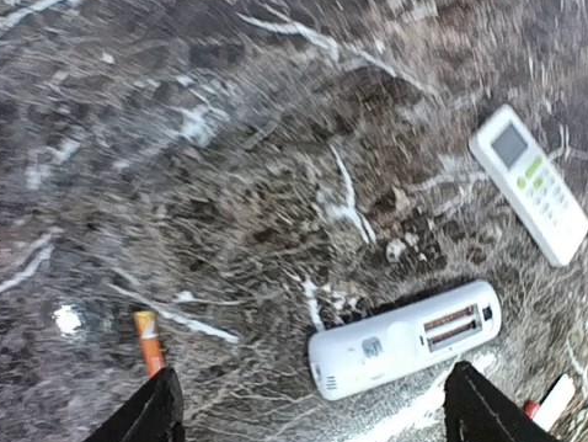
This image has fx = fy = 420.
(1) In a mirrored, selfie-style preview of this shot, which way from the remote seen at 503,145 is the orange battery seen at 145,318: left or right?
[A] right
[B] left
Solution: A
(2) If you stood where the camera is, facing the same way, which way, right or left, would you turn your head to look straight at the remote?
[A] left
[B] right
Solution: B
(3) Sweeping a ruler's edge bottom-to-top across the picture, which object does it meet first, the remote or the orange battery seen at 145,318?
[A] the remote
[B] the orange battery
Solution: B
